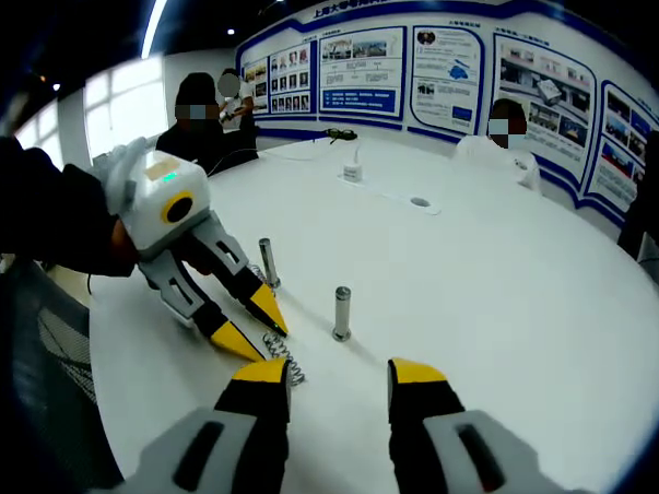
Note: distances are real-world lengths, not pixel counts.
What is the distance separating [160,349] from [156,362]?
16 mm

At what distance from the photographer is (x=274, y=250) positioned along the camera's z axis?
11.86 inches

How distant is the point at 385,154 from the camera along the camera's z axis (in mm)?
762

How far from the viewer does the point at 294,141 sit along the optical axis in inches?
126.40

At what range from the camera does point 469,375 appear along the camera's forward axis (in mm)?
150

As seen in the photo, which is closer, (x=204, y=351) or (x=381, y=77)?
(x=204, y=351)

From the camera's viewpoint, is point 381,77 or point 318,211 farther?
point 381,77

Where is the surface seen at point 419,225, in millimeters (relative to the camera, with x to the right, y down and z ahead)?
(145, -35, 353)

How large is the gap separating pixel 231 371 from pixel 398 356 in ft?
0.47

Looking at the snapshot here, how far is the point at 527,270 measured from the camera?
25.5 centimetres

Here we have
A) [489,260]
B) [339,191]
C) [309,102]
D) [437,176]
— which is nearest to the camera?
[489,260]

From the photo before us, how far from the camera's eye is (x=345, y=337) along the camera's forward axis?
0.19 meters

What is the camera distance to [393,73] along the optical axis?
5.636 ft

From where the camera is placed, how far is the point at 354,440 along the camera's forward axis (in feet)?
0.39

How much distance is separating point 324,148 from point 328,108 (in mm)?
2127

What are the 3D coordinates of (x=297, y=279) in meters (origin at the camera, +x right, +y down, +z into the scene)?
(-0.036, 0.036, 0.256)

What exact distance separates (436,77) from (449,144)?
2.177 ft

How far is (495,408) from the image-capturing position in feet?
0.39

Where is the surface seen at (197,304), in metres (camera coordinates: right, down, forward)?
(-0.102, 0.043, 0.152)

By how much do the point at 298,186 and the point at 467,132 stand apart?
1862 mm

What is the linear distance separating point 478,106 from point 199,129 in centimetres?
200.0

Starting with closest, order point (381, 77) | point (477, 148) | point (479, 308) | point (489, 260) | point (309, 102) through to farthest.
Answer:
1. point (479, 308)
2. point (489, 260)
3. point (477, 148)
4. point (381, 77)
5. point (309, 102)

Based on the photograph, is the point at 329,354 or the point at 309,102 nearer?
the point at 329,354
